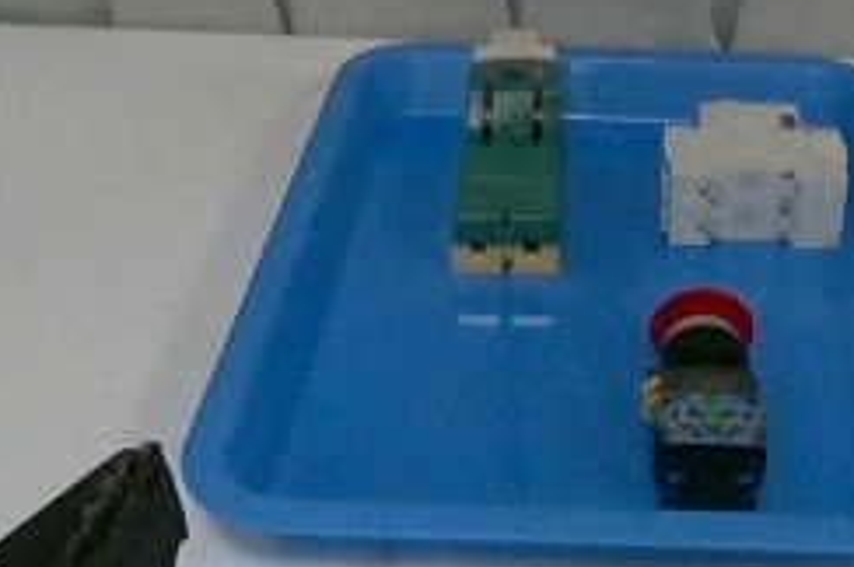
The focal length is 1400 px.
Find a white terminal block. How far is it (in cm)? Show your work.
Pixel: (750, 173)
Endpoints: (663, 175), (845, 175)
Apparent size = 845 - 663 = 182 px
Actual size ~ 7.5 cm
Depth = focal length * actual size / apparent size = 1400 * 7.5 / 182 = 57.7 cm
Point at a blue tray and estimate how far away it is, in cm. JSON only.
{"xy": [400, 400], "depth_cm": 50.3}
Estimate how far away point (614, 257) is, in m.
0.58
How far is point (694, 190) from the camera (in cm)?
57.8
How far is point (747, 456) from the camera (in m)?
0.44
